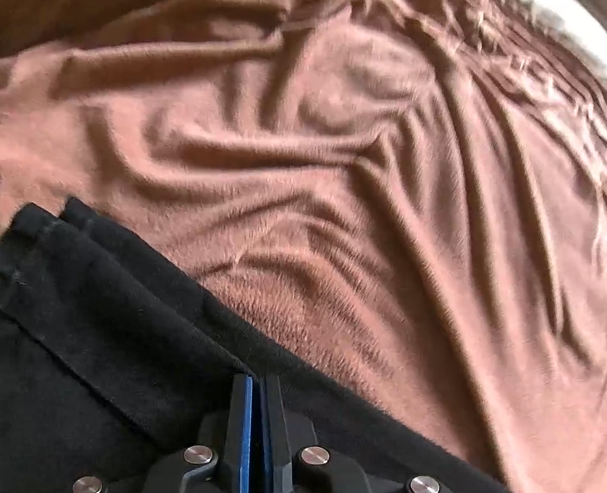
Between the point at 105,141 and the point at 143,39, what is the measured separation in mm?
92

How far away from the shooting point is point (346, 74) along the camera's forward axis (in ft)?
0.766

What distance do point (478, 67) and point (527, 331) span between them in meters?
0.252

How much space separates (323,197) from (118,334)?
121mm

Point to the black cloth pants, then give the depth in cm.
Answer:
(65, 354), 10.7 cm

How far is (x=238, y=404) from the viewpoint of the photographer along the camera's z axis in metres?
0.092

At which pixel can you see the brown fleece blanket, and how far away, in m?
[364, 151], 0.206 m

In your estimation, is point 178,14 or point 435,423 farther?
point 178,14

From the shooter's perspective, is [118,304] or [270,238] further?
[270,238]

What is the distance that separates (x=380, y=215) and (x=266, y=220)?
2.46 inches

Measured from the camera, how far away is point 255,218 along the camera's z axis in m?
0.170

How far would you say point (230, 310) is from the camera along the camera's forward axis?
138 mm

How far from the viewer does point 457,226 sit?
0.200m

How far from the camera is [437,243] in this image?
0.191 meters

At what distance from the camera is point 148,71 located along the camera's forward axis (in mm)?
192

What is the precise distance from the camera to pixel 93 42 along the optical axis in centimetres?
19.3

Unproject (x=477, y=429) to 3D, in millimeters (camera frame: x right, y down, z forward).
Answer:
(93, 88, 149)

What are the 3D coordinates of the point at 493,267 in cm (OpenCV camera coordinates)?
(11.6, 0.9, 19.3)

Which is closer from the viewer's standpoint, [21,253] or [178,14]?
[21,253]
